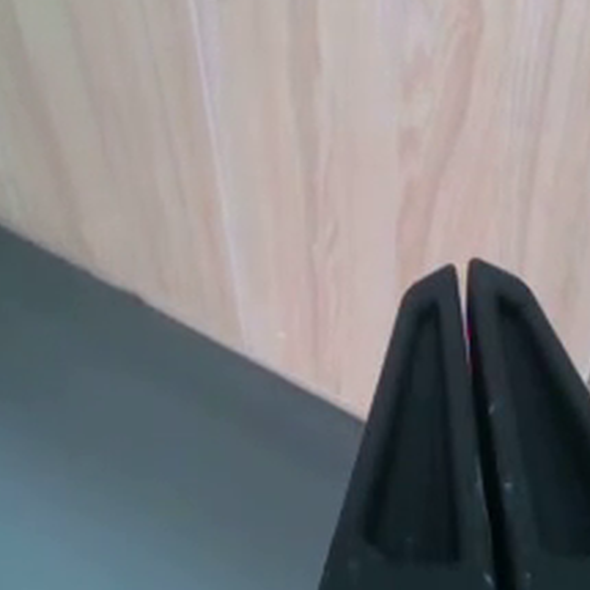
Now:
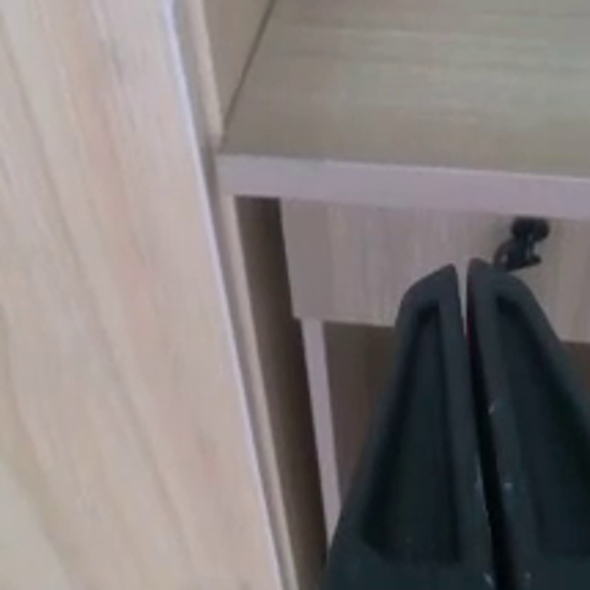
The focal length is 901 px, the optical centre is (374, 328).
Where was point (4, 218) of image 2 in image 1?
[508, 29]
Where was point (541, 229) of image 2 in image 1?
out of view
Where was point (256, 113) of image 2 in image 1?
out of view
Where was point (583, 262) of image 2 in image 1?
out of view
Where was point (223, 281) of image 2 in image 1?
out of view
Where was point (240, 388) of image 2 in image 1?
out of view
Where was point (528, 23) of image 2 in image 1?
out of view
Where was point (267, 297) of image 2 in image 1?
out of view
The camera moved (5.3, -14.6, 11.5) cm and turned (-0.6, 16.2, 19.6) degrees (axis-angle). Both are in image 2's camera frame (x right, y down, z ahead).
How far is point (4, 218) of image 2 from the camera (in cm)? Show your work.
Same point in image 1: (508, 29)
Lens distortion: small
Corrected for the turn = (508, 29) rotated by (0.6, -16.2, -19.6) degrees = (144, 30)
Parallax in y = 30 - 218 = -188 px
Pixels from centre = 30 - 328 = -298 px
Depth = (focal length * move down - pixels from centre * move ahead) / parallax = (901 * (-14.6) - (-298) * 11.5) / (-188) = (-13154.6 - (-3427)) / (-188) = -9727.6 / (-188) = 51.7 cm
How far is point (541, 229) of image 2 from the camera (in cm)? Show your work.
Same point in image 1: out of view, so can't triangulate
Depth: about 50.8 cm
